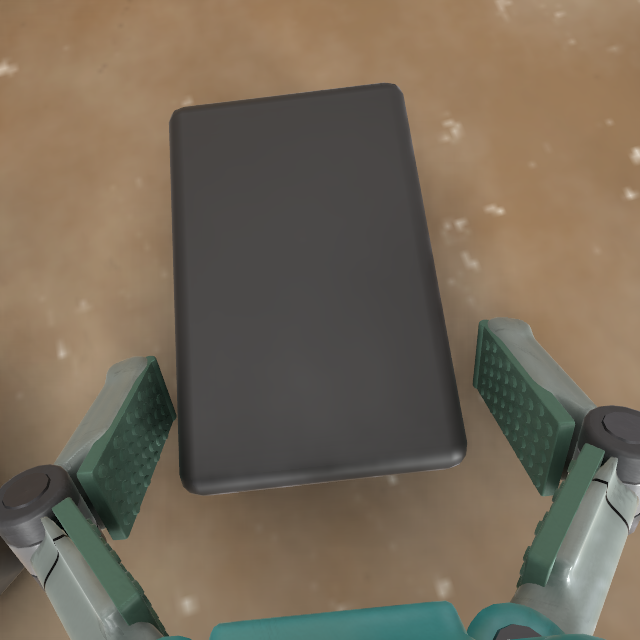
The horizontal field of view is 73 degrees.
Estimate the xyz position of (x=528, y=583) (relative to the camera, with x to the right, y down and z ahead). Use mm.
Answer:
(34, 43, 71)

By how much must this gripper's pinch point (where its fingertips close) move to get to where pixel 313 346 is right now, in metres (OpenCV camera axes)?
(-0.002, -0.008, -0.024)

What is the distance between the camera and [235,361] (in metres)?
0.112

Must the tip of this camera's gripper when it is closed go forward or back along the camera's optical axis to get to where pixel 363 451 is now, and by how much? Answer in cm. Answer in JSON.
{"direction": "back", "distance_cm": 3.0}

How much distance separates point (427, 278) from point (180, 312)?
67 mm

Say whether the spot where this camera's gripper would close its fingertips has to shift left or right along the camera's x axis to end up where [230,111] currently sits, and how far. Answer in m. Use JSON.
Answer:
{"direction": "left", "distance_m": 0.027}

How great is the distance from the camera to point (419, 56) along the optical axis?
0.191 metres

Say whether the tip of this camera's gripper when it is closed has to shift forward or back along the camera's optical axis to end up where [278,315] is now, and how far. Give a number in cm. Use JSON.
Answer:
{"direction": "back", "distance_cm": 2.2}

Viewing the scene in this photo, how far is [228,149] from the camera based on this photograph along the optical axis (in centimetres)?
12.6

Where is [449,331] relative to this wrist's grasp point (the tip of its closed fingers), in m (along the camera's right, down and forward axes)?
(0.048, -0.011, 0.026)

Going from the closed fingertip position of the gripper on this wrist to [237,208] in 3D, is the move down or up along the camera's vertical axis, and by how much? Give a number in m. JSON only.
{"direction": "up", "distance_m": 0.047}

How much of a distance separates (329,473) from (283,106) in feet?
0.344

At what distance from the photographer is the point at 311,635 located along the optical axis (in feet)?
0.176

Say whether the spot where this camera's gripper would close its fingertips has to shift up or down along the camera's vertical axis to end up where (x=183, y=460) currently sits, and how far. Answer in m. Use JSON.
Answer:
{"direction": "down", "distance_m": 0.020}

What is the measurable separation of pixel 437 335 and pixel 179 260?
0.073 meters

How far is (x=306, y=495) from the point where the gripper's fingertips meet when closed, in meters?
0.048

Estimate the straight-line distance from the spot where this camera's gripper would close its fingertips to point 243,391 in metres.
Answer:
0.033

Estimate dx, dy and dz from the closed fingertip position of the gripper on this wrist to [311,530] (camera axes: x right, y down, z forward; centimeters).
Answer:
(-0.3, 5.7, 1.2)

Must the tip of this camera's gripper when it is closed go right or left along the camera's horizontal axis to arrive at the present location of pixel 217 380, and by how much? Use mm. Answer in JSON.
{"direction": "left", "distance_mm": 26}

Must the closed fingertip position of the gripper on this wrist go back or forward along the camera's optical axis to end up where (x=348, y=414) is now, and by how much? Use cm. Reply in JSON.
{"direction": "back", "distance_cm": 2.8}
